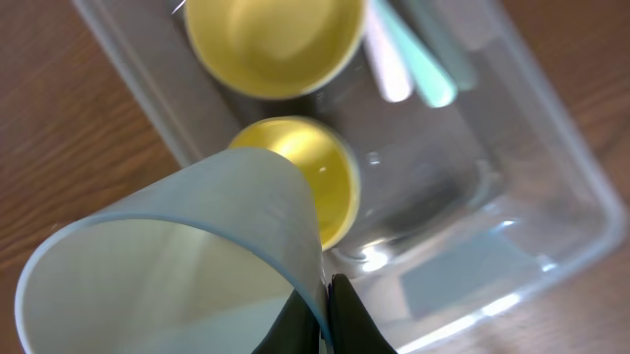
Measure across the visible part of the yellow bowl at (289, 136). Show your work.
Actual span ≈ 6.9 cm
Edges: (263, 120), (354, 219)
Span in the image = sqrt((354 - 263)^2 + (219 - 120)^2) = 134 px
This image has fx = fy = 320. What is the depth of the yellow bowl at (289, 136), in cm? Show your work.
Depth = focal length * actual span / span in the image = 320 * 6.9 / 134 = 16.5 cm
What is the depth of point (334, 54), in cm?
23.0
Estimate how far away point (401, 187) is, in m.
0.270
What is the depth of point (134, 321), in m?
0.115
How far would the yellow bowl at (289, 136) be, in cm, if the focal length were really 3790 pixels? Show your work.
Depth = focal length * actual span / span in the image = 3790 * 6.9 / 134 = 195.2 cm
